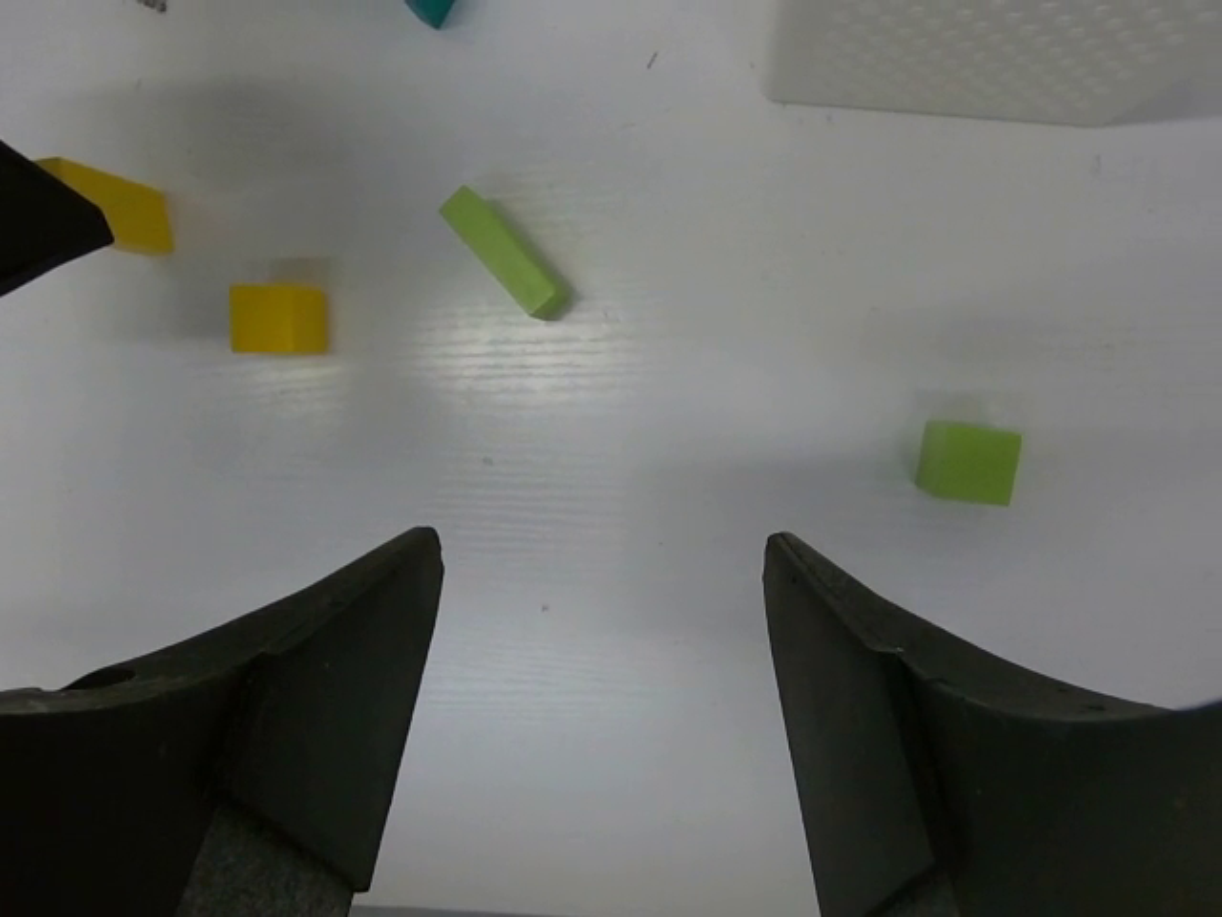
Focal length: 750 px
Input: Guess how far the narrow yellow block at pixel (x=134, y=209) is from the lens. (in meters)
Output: 0.280 meters.
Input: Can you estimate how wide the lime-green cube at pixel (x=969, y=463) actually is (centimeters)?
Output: 3.2 centimeters.
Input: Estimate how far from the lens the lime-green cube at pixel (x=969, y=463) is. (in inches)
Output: 9.9 inches.
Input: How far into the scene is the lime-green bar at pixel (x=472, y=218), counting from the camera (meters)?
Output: 0.260 meters.
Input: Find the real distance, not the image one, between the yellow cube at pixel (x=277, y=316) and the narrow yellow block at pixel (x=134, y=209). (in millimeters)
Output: 73 millimeters.
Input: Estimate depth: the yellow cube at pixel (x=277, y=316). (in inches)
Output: 10.7 inches.
